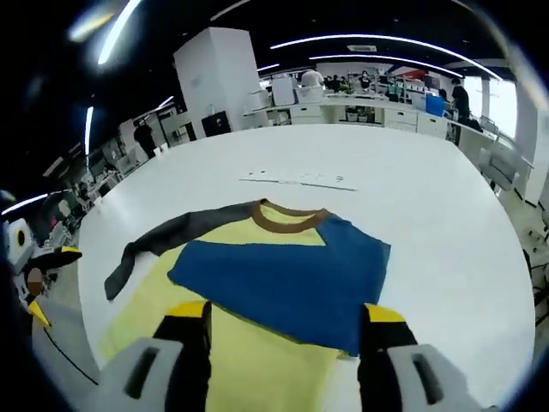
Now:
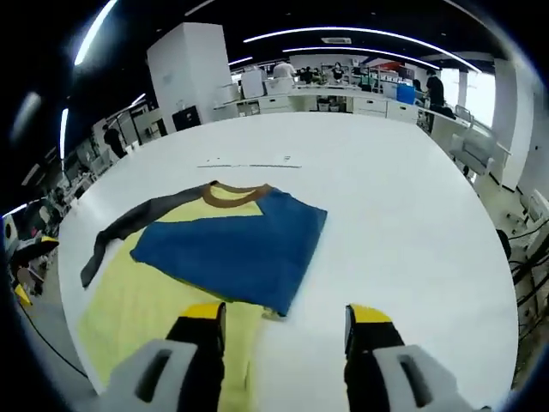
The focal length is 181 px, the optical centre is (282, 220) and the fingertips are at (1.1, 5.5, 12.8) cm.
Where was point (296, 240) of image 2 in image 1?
[363, 277]
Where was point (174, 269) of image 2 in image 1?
[221, 299]
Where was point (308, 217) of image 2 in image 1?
[374, 251]
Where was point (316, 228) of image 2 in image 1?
[382, 264]
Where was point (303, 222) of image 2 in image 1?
[368, 257]
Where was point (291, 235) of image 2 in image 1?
[357, 271]
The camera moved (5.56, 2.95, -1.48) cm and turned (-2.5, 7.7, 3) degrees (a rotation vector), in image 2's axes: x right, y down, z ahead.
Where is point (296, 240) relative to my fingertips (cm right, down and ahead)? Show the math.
Same point in image 1: (363, 277)
Lens distortion: too large to triangulate
Estimated depth ≈ 22.0 cm
Right of the camera = (x − centre x) × depth / focal length = (296 − 282) × 22.0 / 181 = 1.7 cm
Down from the camera = (y − centre y) × depth / focal length = (240 − 220) × 22.0 / 181 = 2.4 cm
From the fingertips = (right, down, depth) − fingertips = (1.7, 2.4, 22.0) − (1.1, 5.5, 12.8) = (0.6, -3.1, 9.2) cm
Would the fingertips close on that exact spot? no
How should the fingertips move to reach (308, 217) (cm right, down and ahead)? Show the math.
Same point in image 1: (374, 251)
Lens distortion: too large to triangulate
Estimated depth ≈ 24.8 cm
Right of the camera = (x − centre x) × depth / focal length = (308 − 282) × 24.8 / 181 = 3.6 cm
Down from the camera = (y − centre y) × depth / focal length = (217 − 220) × 24.8 / 181 = -0.4 cm
From the fingertips = (right, down, depth) − fingertips = (3.6, -0.4, 24.8) − (1.1, 5.5, 12.8) = (2.5, -5.9, 12.0) cm
Would the fingertips close on that exact spot? no
